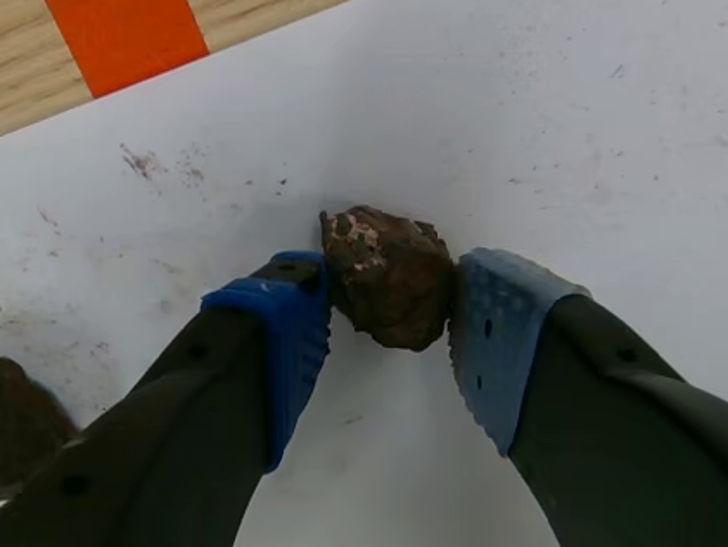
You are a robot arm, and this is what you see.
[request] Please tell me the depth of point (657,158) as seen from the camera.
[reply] roughly 116 millimetres
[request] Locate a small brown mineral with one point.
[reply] (386,276)
